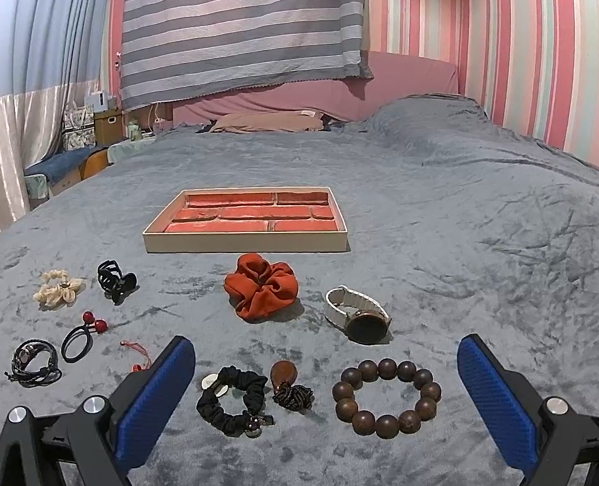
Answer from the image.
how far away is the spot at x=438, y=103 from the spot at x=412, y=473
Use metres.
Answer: 1.940 m
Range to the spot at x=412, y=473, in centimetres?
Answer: 18.4 cm
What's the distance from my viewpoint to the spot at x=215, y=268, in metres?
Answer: 0.452 m
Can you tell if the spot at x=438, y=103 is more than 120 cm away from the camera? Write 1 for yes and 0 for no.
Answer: 1
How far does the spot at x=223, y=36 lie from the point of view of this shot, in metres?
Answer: 1.766 m
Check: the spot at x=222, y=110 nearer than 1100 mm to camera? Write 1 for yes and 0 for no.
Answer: 0
